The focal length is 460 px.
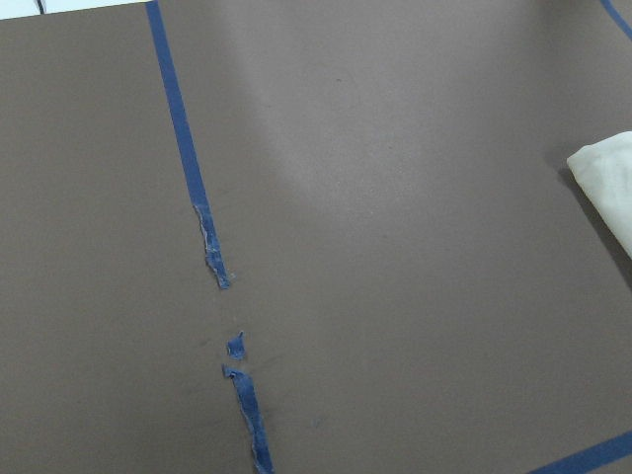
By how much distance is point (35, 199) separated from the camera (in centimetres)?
28.3

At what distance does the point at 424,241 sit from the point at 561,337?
9.7 cm

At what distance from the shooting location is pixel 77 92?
0.323 meters

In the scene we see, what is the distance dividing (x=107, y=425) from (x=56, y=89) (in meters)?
0.233

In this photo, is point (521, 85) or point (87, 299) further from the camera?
point (521, 85)

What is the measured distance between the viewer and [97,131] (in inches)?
12.17

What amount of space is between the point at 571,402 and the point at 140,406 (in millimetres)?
231

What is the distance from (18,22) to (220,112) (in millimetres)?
179

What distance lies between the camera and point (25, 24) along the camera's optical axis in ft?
1.141

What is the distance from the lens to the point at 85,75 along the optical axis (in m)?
0.330

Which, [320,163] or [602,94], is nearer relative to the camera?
[320,163]

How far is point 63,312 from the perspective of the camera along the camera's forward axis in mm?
253

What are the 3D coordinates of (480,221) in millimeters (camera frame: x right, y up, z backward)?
(108, 12, -302)

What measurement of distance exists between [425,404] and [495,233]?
12.1 cm

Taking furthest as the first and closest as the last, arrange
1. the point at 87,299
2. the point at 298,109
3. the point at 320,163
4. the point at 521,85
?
the point at 521,85, the point at 298,109, the point at 320,163, the point at 87,299

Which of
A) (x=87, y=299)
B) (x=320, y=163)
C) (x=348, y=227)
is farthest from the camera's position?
(x=320, y=163)

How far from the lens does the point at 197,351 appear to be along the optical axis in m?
0.250

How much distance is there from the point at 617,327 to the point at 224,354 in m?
0.233

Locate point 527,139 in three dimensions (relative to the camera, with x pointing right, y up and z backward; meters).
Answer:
(0.156, 0.074, -0.339)

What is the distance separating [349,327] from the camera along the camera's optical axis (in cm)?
26.3

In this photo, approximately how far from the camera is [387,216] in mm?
298

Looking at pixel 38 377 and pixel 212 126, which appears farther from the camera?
pixel 212 126

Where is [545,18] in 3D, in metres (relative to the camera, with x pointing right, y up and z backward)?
(0.204, 0.197, -0.406)
